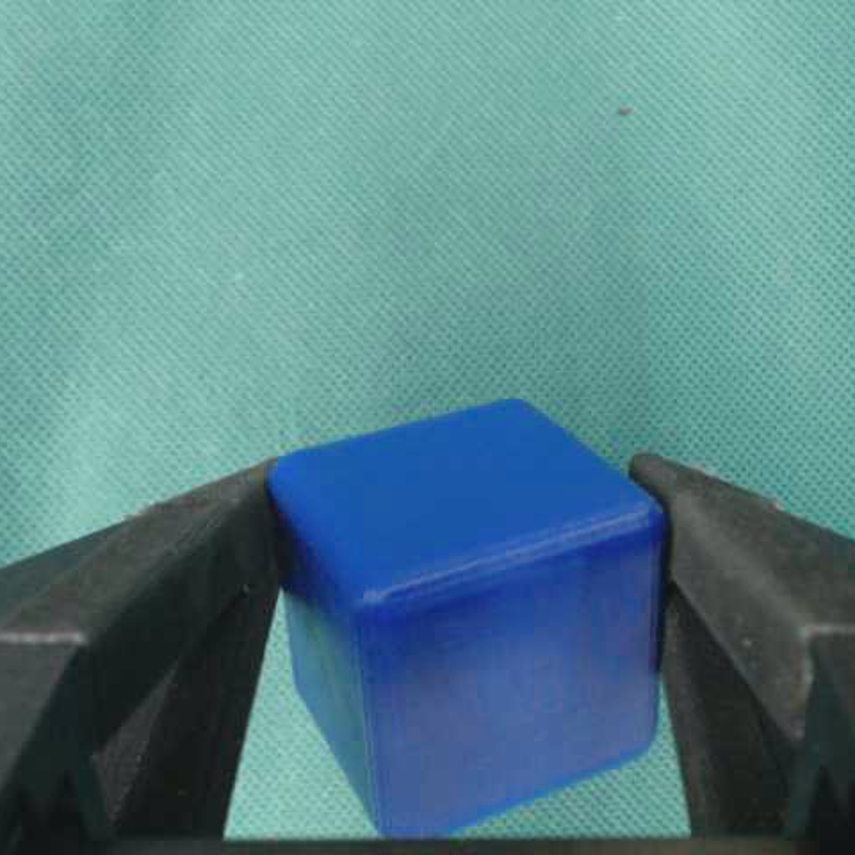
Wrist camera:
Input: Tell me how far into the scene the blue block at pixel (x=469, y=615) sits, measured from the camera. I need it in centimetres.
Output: ~12.2 centimetres.
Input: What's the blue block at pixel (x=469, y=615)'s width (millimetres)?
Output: ~47 millimetres.
